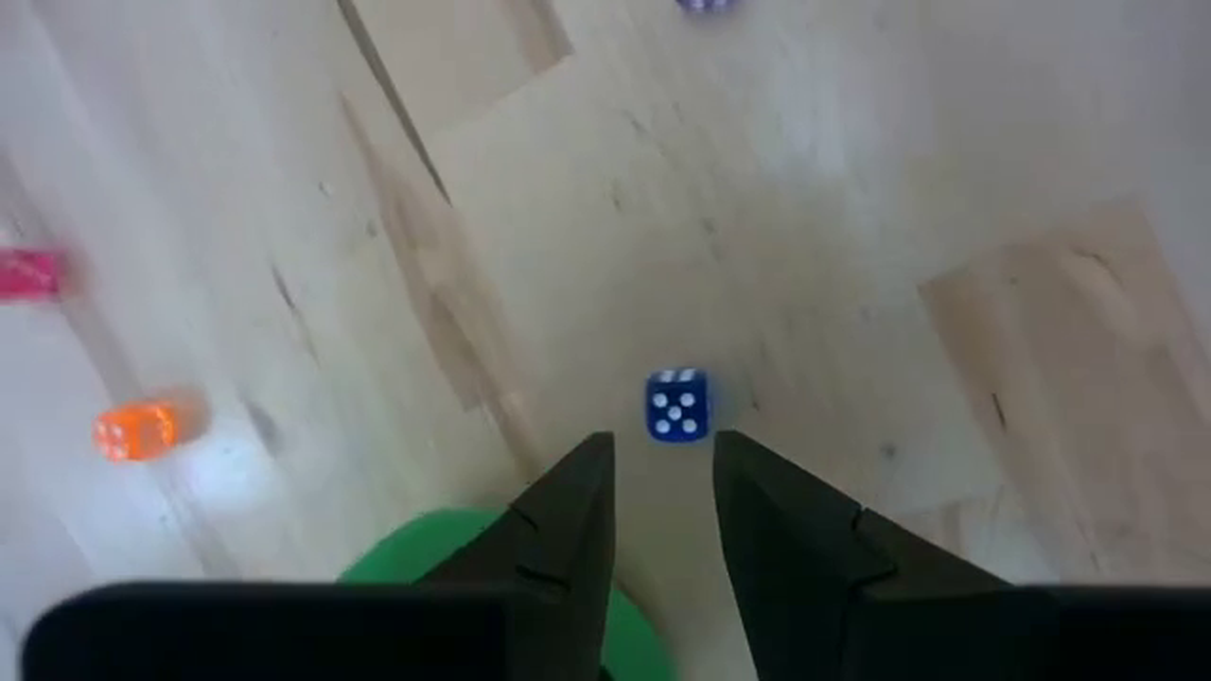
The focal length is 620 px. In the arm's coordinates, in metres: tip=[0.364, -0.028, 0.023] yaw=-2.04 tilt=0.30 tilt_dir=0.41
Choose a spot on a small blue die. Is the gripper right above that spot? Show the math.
Small blue die: at (678, 388)
Where the gripper would land: (688, 408)
Gap right in the picture ~ -0.002 m
Gap up in the picture ~ 0.004 m
Picture right, in the arm's axes = (cos(yaw), sin(yaw)) = (cos(-2.04), sin(-2.04)) = (-0.452, -0.892)
Picture up, in the arm's axes = (-sin(yaw), cos(yaw)) = (0.892, -0.452)
Move = gap right * picture right + gap up * picture up = -0.002 * (-0.452, -0.892) + 0.004 * (0.892, -0.452) = (0.004, 0.000) m
Goal = tip + move = (0.364, -0.028) + (0.004, 0.000) = (0.368, -0.028) m
Distance to move = sqrt(0.004**2 + 0.000**2) = 0.004 m
Lined up (within 0.02 m)? 0.004 < 0.02, so yes
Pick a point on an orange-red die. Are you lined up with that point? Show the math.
Orange-red die: at (137, 428)
Where the gripper would land: (688, 408)
Gap right in the picture ~ -0.158 m
Gap up in the picture ~ -0.015 m
Picture right, in the arm's axes = (cos(yaw), sin(yaw)) = (cos(-2.04), sin(-2.04)) = (-0.452, -0.892)
Picture up, in the arm's axes = (-sin(yaw), cos(yaw)) = (0.892, -0.452)
Move = gap right * picture right + gap up * picture up = -0.158 * (-0.452, -0.892) + (-0.015) * (0.892, -0.452) = (0.058, 0.148) m
Goal = tip + move = (0.364, -0.028) + (0.058, 0.148) = (0.422, 0.120) m
Distance to move = sqrt(0.058**2 + 0.148**2) = 0.159 m
Lined up (within 0.02 m)? 0.159 >= 0.02, so no
